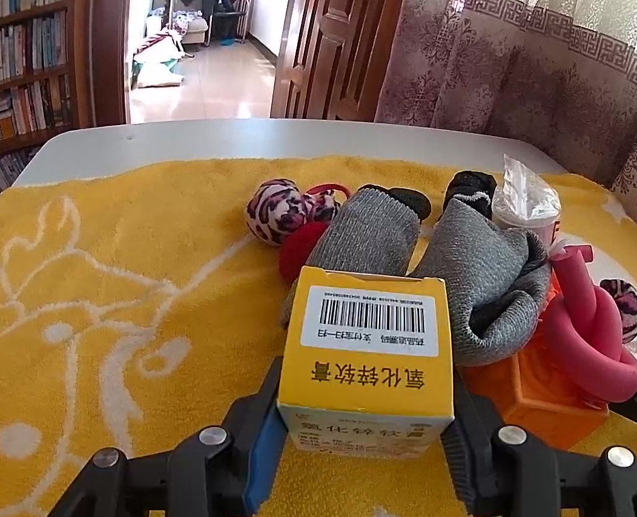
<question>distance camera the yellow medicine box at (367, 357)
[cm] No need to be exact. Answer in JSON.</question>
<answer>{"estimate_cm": 9}</answer>
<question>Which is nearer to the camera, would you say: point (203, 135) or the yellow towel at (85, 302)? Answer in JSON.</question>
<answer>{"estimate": "yellow towel at (85, 302)"}</answer>
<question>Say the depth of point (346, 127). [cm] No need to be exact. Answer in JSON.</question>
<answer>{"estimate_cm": 47}</answer>
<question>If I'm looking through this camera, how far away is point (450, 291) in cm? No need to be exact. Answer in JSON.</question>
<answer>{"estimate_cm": 11}</answer>
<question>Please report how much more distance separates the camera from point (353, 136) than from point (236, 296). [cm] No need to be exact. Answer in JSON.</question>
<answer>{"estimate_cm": 23}</answer>
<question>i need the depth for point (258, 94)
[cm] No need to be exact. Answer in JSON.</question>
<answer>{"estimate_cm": 254}</answer>
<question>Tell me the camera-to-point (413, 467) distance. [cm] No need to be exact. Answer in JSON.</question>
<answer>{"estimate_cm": 15}</answer>
